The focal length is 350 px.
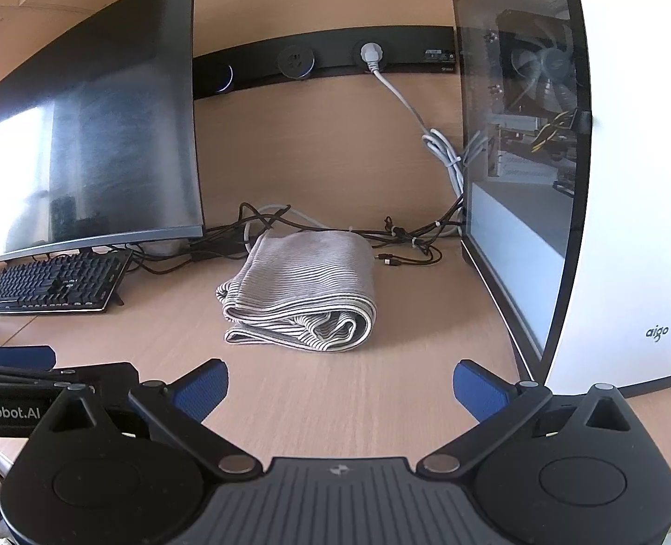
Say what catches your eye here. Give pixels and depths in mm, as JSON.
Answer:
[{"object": "folded garment", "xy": [306, 292], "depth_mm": 343}]

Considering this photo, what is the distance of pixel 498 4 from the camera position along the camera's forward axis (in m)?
0.251

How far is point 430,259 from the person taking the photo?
513 millimetres

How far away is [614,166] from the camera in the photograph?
14.2 centimetres

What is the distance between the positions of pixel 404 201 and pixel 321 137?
0.180 m

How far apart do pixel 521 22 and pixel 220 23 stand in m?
0.507

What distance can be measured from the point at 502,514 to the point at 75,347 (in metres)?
0.499

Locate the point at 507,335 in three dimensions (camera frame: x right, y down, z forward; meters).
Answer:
(0.182, 0.066, 0.331)

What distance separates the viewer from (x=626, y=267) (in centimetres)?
16.4

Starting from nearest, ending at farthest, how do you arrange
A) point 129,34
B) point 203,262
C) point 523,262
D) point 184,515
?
point 184,515, point 523,262, point 129,34, point 203,262

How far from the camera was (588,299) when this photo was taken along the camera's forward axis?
177mm

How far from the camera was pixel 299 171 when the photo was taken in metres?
0.584

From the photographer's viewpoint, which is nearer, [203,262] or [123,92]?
[123,92]

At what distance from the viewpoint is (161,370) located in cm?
32.2

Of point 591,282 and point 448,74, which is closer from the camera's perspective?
point 591,282

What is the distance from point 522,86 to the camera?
0.264 metres

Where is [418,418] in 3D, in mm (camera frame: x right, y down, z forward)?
(65, 114, 248)

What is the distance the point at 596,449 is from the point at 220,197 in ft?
2.153
